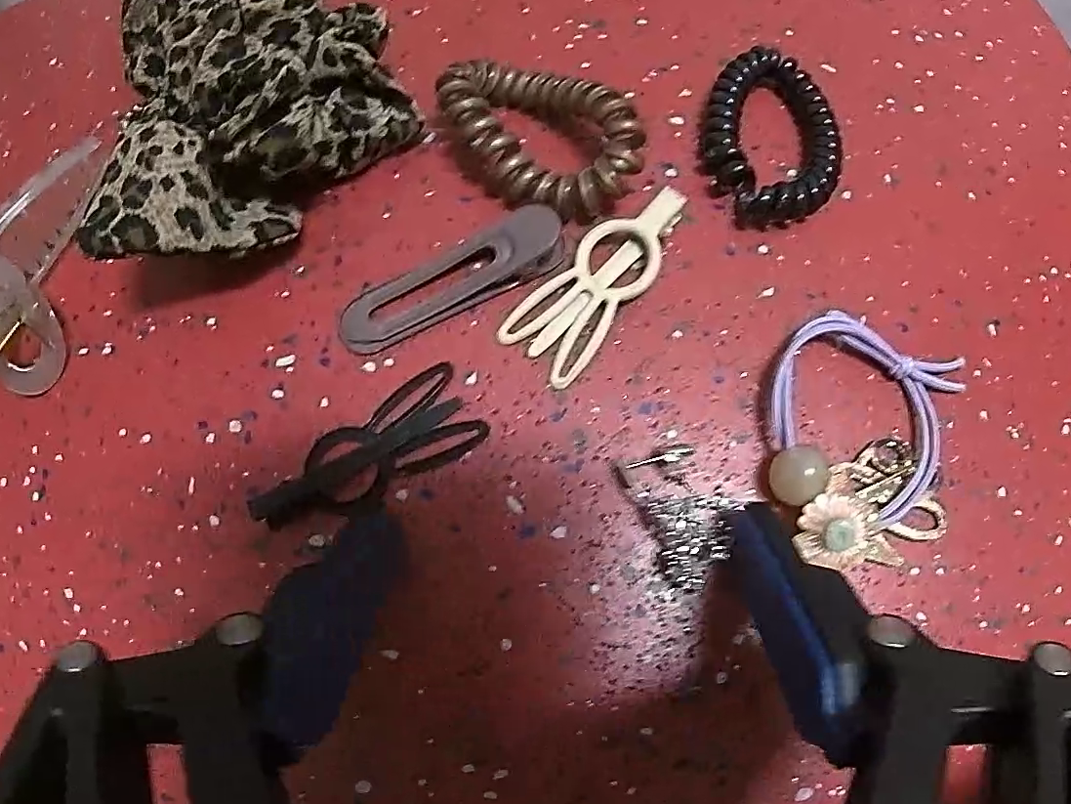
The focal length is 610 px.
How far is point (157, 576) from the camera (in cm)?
11.4
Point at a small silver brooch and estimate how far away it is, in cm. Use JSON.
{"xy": [681, 536], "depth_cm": 12.3}
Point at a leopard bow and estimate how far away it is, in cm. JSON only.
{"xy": [237, 136], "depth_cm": 11.9}
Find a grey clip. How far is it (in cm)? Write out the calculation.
Pixel: (452, 292)
Opposite edges: (340, 335), (561, 224)
Size in the image = √((561 − 340)² + (335 − 224)²) = 247 px
Physical size ≈ 5.8 cm
Depth = focal length × physical size ÷ size in the image = 610 × 5.8 ÷ 247 = 14.3 cm
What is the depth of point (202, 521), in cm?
12.0
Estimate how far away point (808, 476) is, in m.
0.117
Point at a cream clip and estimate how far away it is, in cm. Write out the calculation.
Pixel: (594, 297)
Opposite edges: (532, 358), (675, 191)
Size in the image = √((675 − 532)² + (358 − 191)²) = 220 px
Physical size ≈ 5.3 cm
Depth = focal length × physical size ÷ size in the image = 610 × 5.3 ÷ 220 = 14.7 cm
